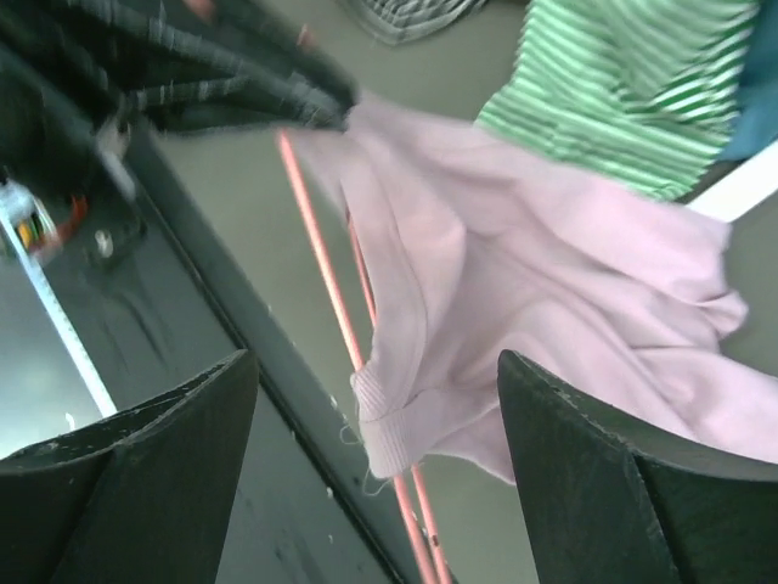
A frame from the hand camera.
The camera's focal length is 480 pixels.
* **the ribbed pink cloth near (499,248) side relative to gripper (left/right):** right
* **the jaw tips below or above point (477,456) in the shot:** above
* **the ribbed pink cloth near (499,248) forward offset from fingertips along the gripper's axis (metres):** 0.182
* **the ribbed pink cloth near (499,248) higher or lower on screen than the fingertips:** higher
